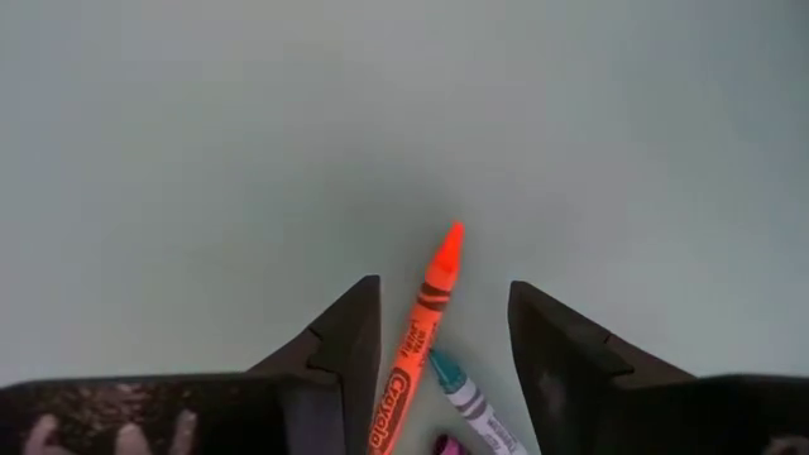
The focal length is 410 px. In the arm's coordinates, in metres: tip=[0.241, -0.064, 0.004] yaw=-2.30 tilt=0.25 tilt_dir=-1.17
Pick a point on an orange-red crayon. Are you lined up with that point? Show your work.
Orange-red crayon: at (443, 271)
Where the gripper would land: (448, 293)
Gap right in the picture ≈ -0.001 m
Gap up in the picture ≈ 0.006 m
Picture right, in the arm's axes = (cos(yaw), sin(yaw)) = (cos(-2.30), sin(-2.30)) = (-0.666, -0.746)
Picture up, in the arm's axes = (-sin(yaw), cos(yaw)) = (0.746, -0.666)
Move = gap right * picture right + gap up * picture up = -0.001 * (-0.666, -0.746) + 0.006 * (0.746, -0.666) = (0.005, -0.003) m
New position = tip + move = (0.241, -0.064) + (0.005, -0.003) = (0.246, -0.067) m
Distance to move = sqrt(0.005^2 + (-0.003)^2) = 0.006 m
Lined up (within 0.02 m)? 0.006 < 0.02, so yes
